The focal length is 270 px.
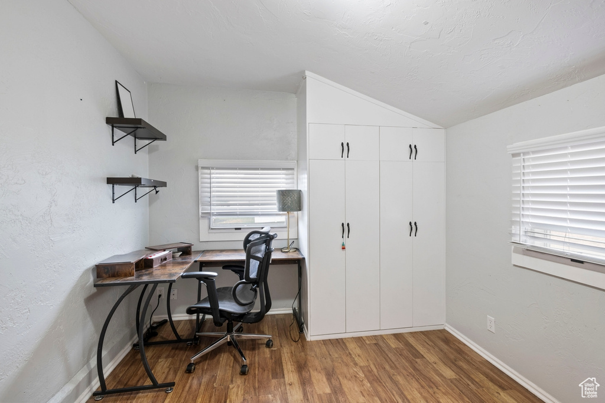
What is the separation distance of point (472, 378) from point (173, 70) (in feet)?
12.5

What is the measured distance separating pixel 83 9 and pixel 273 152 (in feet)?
6.40

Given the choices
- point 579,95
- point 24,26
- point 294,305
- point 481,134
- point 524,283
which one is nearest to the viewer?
point 24,26

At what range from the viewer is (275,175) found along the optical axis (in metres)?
3.23

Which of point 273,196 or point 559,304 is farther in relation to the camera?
point 273,196

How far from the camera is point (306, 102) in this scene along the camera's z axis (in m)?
2.61

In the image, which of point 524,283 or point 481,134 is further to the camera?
point 481,134

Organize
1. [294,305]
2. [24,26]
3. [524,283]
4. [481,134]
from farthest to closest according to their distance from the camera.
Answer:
[294,305] → [481,134] → [524,283] → [24,26]

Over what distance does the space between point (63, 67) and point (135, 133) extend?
0.84 meters

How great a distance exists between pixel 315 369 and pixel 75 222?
6.95 feet

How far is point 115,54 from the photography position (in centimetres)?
229

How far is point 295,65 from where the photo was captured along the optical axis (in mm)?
2477

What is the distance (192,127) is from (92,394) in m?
2.55

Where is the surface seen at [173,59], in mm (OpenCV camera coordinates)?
(-1177, -1304, 2434)

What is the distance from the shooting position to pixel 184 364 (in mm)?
2266

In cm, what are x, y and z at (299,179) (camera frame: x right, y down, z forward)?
(-3, -25, 307)

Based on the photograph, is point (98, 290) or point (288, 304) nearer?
point (98, 290)

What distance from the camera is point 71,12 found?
1.76 m

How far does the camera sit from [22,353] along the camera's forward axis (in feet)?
4.67

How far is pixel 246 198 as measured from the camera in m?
3.19

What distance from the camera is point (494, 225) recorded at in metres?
2.29

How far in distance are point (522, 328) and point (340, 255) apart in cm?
151

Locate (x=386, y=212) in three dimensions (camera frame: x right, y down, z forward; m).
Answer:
(0.88, 0.12, 2.77)
